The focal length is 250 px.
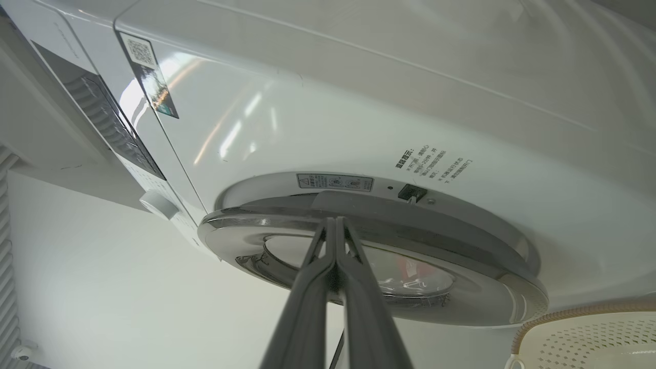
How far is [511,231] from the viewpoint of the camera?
16.0 centimetres

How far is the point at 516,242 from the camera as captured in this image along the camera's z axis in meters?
0.162

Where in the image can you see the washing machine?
(358, 102)

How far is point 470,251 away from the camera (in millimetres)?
150
